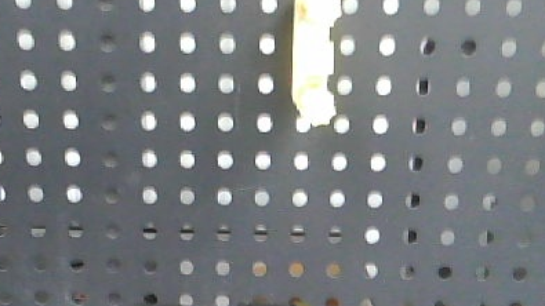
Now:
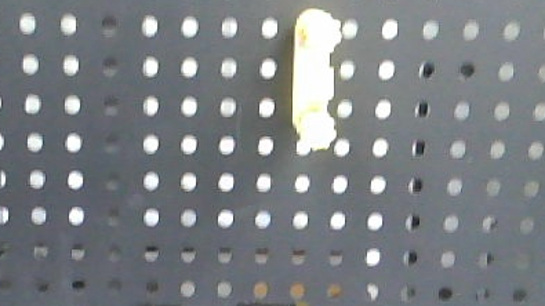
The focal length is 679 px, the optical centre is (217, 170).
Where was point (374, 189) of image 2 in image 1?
[374, 167]
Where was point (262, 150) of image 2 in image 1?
[261, 128]
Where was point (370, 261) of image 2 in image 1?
[370, 239]
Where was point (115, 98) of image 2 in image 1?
[112, 74]
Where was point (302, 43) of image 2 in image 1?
[302, 17]
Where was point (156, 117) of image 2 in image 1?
[154, 94]
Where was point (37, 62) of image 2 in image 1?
[33, 38]
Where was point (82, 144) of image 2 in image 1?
[79, 121]
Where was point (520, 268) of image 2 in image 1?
[520, 246]
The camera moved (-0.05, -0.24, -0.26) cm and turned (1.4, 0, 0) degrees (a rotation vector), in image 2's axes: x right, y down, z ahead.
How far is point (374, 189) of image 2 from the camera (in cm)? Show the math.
Match in image 1: (374, 167)
Lens distortion: small
Corrected for the turn = (374, 167) rotated by (-1.4, 0, 0) degrees = (374, 184)
Shift in y = 184 - 189 = -5 px, too small to triangulate
Depth by eye ≈ 29.0 cm
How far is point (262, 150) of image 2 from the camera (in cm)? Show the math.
Match in image 1: (261, 128)
Lens distortion: small
Corrected for the turn = (261, 128) rotated by (-1.4, 0, 0) degrees = (261, 145)
Shift in y = 145 - 150 = -5 px, too small to triangulate
Depth by eye ≈ 28.6 cm
